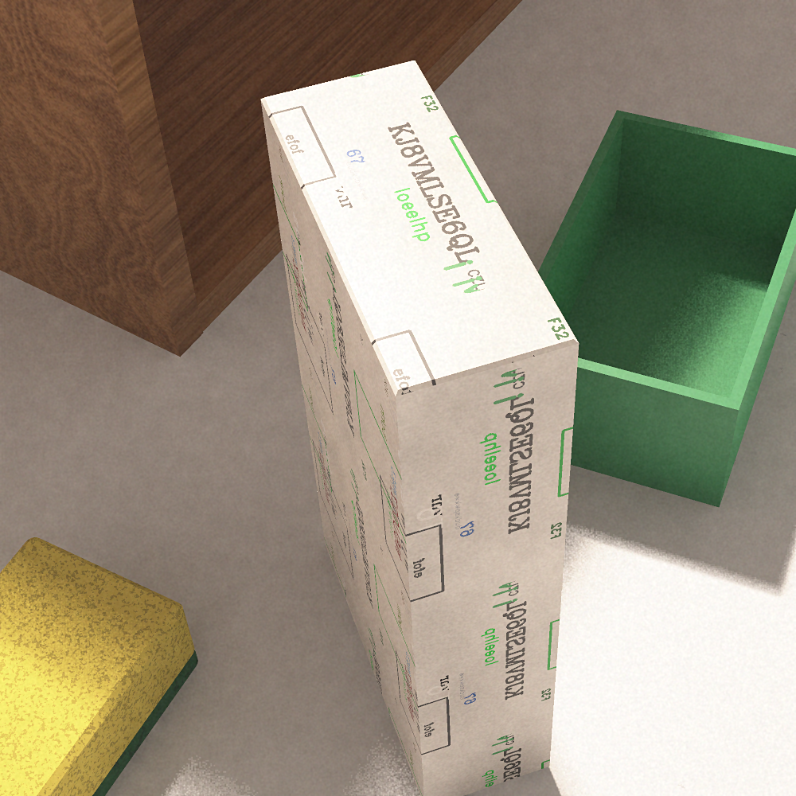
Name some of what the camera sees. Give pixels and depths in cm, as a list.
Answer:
- tray (673, 298): 53.4 cm

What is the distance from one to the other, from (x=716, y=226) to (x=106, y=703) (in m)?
0.284

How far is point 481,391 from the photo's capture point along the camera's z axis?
0.287 metres

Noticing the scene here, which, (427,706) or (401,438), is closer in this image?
(401,438)

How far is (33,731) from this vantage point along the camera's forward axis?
401 mm

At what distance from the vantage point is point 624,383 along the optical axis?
452mm

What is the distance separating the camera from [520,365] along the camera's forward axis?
0.937 ft

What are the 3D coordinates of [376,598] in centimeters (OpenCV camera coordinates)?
(-0.6, 5.3, 39.0)

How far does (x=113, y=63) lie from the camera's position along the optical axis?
43.4 cm

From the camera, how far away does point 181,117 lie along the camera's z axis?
596 millimetres

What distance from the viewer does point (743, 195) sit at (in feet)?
1.751

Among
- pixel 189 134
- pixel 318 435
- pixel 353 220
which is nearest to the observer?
pixel 353 220

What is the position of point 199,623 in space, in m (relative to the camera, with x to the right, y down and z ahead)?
(-0.061, 0.069, 0.458)

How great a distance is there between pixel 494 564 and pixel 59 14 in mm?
214

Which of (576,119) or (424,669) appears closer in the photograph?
(424,669)

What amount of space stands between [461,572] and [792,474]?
191 millimetres

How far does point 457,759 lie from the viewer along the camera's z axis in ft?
1.310

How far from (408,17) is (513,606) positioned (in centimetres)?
35.2
